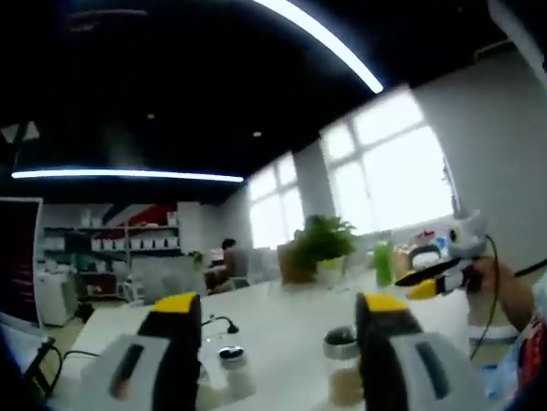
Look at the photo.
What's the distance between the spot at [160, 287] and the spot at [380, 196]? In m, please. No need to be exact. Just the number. 2.6
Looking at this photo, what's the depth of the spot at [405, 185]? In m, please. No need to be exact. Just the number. 2.0
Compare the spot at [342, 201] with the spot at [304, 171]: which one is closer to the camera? spot at [342, 201]
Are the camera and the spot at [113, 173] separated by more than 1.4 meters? Yes.
